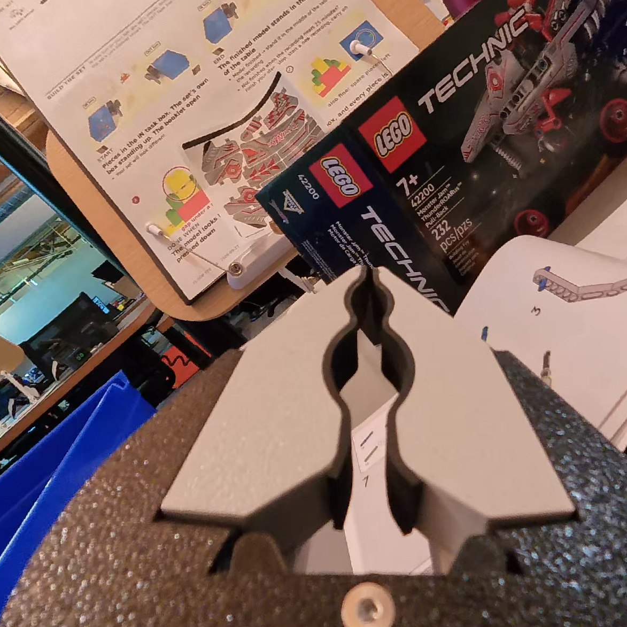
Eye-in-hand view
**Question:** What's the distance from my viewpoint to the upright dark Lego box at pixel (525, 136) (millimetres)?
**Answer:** roughly 252 mm

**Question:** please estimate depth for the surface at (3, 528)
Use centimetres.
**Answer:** roughly 39.0 cm

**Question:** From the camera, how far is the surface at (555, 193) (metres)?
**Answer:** roughly 0.265 m

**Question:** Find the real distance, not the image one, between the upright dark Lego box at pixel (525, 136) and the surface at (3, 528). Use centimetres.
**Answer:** roughly 49.5 cm

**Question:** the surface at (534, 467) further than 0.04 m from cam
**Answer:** yes

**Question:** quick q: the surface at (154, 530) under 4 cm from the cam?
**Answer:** no

